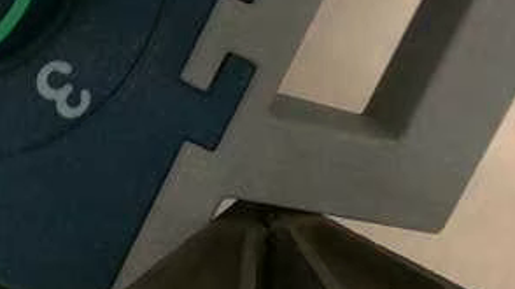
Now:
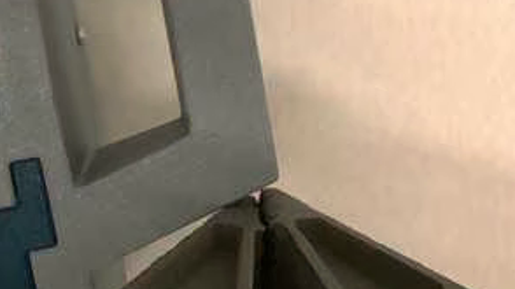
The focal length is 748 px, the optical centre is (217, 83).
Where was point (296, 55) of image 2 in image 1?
out of view
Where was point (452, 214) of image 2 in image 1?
out of view
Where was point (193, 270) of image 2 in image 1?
on the gripper
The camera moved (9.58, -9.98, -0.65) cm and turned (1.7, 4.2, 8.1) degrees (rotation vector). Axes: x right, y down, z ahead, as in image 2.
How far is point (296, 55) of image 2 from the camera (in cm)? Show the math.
In image 1: out of view, so can't triangulate
Estimated depth: about 22.2 cm
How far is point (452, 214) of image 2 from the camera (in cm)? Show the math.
In image 1: out of view, so can't triangulate
Estimated depth: about 22.8 cm
